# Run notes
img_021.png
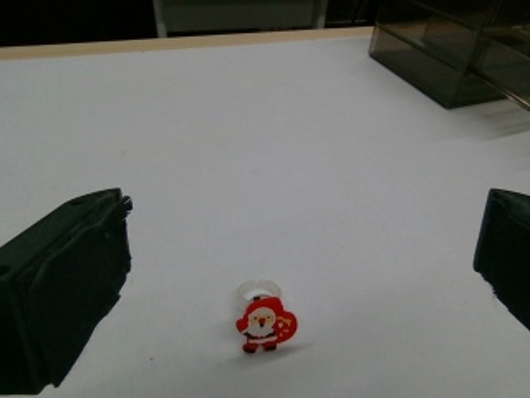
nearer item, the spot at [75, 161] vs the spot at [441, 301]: The spot at [441, 301].
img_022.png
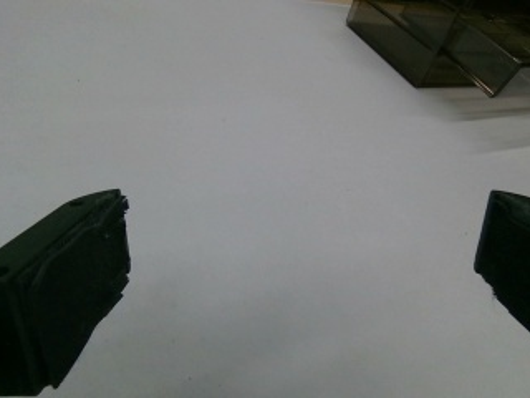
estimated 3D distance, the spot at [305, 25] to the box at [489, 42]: 0.178 m.
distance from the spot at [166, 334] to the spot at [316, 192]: 0.110 m.
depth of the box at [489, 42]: 0.271 m.
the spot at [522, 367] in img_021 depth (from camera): 0.150 m.
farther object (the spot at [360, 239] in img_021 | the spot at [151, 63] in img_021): The spot at [151, 63] in img_021.
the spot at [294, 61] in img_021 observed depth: 0.384 m.
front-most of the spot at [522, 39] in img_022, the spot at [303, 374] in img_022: The spot at [303, 374] in img_022.
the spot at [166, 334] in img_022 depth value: 0.134 m.
